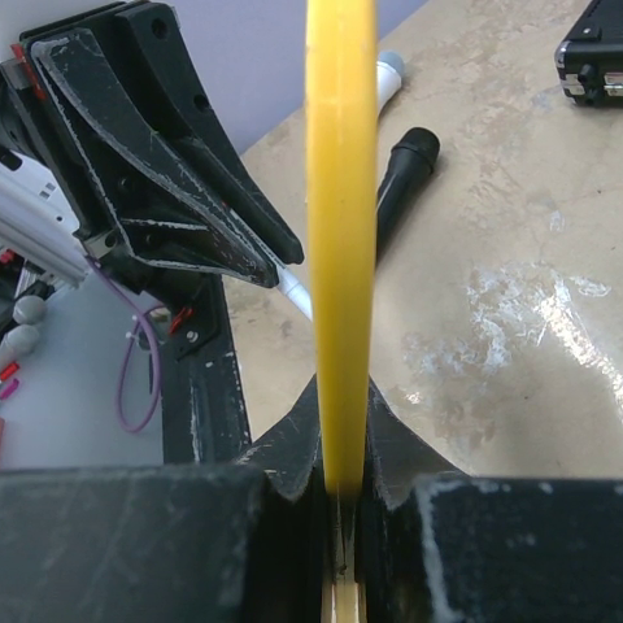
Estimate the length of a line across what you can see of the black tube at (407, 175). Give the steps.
True span ≈ 14.0 cm
Edge pixels: (380, 258), (423, 129)
Span in pixels = sqrt((423 - 380)^2 + (258 - 129)^2) = 136 px
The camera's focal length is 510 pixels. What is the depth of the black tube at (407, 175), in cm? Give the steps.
Distance from the camera = focal length * true span / span in pixels = 510 * 14.0 / 136 = 52.5 cm
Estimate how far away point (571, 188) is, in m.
0.436
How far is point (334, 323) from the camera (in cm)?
6.3
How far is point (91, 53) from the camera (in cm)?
19.1
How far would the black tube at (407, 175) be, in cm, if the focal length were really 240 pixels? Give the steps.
Distance from the camera = focal length * true span / span in pixels = 240 * 14.0 / 136 = 24.7 cm
